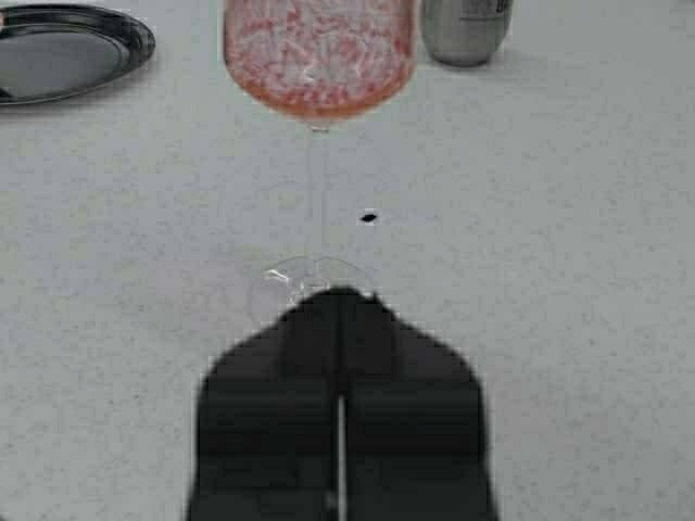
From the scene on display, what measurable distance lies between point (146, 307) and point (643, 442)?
0.249 m

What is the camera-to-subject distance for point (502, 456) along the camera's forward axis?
306mm

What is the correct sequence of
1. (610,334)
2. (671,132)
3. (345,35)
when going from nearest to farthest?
1. (345,35)
2. (610,334)
3. (671,132)

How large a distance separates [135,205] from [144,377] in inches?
5.82

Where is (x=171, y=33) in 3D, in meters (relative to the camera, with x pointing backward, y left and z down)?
(-0.664, 0.166, -0.231)

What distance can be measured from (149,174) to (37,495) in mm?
246

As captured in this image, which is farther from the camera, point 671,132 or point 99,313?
point 671,132

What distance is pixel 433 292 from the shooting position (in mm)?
389

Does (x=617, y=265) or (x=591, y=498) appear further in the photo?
(x=617, y=265)

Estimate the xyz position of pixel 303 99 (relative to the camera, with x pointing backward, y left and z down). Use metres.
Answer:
(-0.272, 0.018, -0.069)

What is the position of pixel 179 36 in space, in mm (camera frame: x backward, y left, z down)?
(-660, 157, -227)

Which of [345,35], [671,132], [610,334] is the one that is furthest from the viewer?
[671,132]

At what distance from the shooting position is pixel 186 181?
1.537ft

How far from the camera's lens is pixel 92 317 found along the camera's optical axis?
0.366 metres

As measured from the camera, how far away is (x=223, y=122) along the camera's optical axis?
1.748 ft

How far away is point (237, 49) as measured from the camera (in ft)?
0.899

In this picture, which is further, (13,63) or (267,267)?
(13,63)

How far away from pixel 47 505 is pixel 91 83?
0.370 meters

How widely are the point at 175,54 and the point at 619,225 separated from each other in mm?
404

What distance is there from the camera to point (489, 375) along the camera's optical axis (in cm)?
34.3

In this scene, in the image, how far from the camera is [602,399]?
33.2 centimetres

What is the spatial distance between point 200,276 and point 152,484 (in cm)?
13.4

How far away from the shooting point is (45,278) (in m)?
0.389
